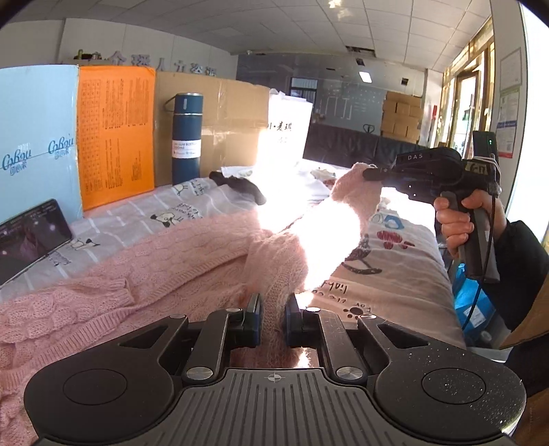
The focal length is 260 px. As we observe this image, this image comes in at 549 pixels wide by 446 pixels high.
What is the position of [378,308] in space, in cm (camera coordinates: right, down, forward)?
(10.6, 7.5, 24.4)

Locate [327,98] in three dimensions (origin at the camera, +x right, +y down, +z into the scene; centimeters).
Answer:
(120.8, -322.1, 531.9)

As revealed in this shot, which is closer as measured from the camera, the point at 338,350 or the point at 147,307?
the point at 338,350

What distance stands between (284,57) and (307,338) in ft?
21.585

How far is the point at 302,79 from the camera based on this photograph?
5.250 meters

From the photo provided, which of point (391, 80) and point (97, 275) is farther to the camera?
point (391, 80)

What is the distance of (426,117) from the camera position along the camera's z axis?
3934 mm

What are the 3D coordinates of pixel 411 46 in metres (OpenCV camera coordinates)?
(2.205, -3.069, 2.857)

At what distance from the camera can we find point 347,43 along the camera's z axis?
3.608 metres

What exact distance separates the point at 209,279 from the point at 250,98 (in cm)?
64.0

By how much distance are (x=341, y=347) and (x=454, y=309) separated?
267mm

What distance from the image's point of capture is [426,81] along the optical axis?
145.42 inches

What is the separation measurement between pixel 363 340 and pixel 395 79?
633.9 centimetres

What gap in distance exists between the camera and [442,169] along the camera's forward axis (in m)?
0.241

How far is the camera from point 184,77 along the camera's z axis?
0.498m

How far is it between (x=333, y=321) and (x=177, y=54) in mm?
5465

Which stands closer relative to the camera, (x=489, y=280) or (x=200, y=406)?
(x=200, y=406)

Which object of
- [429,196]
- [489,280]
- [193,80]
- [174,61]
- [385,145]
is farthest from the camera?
[174,61]

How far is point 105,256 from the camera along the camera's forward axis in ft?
0.843

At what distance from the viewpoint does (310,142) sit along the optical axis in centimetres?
197.8

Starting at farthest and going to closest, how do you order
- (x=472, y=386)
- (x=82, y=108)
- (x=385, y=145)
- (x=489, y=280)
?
(x=385, y=145) > (x=82, y=108) > (x=489, y=280) > (x=472, y=386)

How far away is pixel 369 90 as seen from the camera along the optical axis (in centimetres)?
496.9

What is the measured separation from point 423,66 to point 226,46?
163.61 inches
